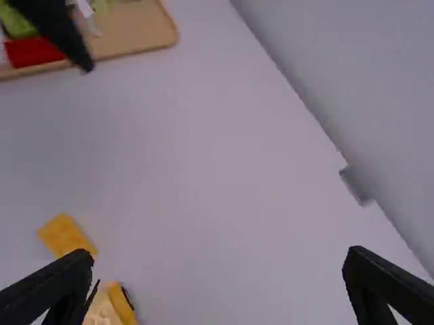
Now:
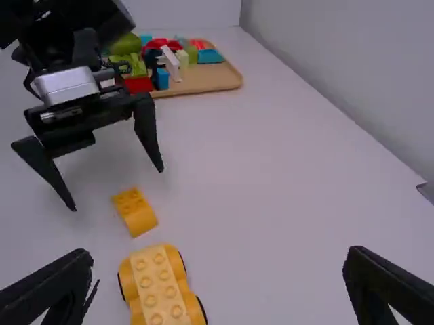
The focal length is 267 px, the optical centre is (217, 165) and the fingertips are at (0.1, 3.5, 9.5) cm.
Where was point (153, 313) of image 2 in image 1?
out of view
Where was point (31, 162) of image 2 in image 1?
out of view
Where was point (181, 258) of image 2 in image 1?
[124, 294]
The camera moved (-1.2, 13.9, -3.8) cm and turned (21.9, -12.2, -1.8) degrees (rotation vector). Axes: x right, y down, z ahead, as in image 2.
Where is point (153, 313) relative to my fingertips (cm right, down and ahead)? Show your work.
Match in image 1: out of view, so can't triangulate
Depth by eye ≈ 20.3 cm
Right of the camera ≈ -4.9 cm
Down from the camera ≈ 11.4 cm
Offset = (right, down, depth) − fingertips = (-4.9, 11.4, 20.3) − (0.1, 3.5, 9.5) = (-5.0, 7.9, 10.8) cm
Would closing now pinch that exact spot? no
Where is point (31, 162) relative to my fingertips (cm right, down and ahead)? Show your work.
Match in image 1: out of view, so can't triangulate
Depth by eye ≈ 23.9 cm
Right of the camera ≈ -16.9 cm
Down from the camera ≈ -0.3 cm
Offset = (right, down, depth) − fingertips = (-16.9, -0.3, 23.9) − (0.1, 3.5, 9.5) = (-17.0, -3.8, 14.4) cm
Would closing now pinch that exact spot? no
